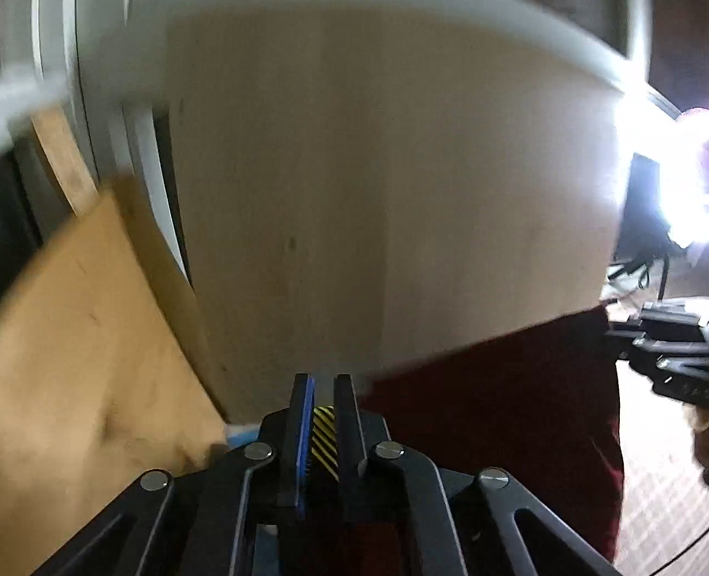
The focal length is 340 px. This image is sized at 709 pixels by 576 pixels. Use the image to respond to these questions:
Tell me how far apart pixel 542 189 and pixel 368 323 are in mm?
211

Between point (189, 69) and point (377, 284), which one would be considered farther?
point (377, 284)

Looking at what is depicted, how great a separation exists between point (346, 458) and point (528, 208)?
29.2cm

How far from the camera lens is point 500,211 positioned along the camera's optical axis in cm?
27.8

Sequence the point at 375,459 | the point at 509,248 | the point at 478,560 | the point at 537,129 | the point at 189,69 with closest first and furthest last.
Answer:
the point at 478,560
the point at 375,459
the point at 189,69
the point at 537,129
the point at 509,248

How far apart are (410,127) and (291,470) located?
22.5cm

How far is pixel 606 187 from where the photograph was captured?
31.0 centimetres

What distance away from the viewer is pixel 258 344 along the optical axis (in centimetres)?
26.5

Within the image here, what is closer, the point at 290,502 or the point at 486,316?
the point at 290,502

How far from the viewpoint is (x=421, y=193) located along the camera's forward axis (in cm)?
24.8

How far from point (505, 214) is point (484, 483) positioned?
0.872 feet

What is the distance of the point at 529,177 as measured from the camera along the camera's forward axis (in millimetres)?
273

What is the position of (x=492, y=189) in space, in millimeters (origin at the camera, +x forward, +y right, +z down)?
(266, 118, -83)

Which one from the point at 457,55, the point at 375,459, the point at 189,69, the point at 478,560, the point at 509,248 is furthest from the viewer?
the point at 509,248

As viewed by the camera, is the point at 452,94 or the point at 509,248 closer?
the point at 452,94

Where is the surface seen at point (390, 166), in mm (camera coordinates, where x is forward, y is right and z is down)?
(232, 27, -86)

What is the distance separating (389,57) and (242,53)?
3.87 inches

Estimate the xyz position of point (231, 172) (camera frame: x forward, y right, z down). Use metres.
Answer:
(0.200, -0.078, -0.075)

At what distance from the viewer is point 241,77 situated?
17.4 cm

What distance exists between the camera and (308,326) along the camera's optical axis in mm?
271

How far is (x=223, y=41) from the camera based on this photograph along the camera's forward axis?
159 mm

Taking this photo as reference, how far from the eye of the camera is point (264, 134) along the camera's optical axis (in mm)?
196
